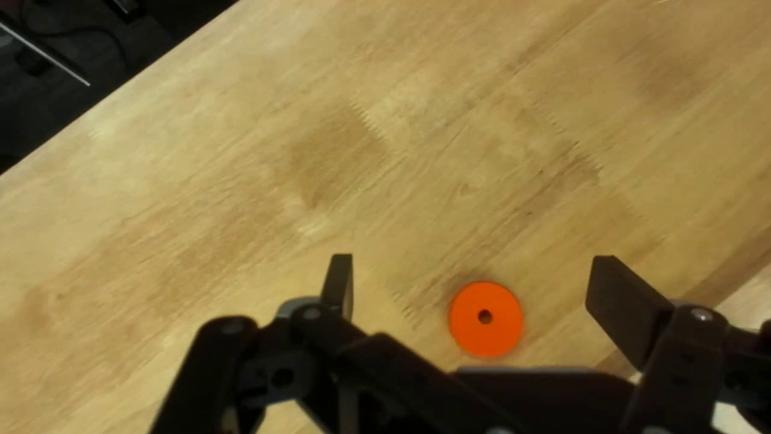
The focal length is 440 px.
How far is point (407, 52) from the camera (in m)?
0.263
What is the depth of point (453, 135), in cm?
25.2
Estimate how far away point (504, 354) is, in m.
0.228
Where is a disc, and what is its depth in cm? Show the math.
Position in the image: (482, 336)
Edges: (447, 319), (523, 319)
Apparent span = 523 - 447 = 76 px
Real span ≈ 3.8 cm
Distance = focal length * real span / apparent span = 440 * 3.8 / 76 = 22.0 cm
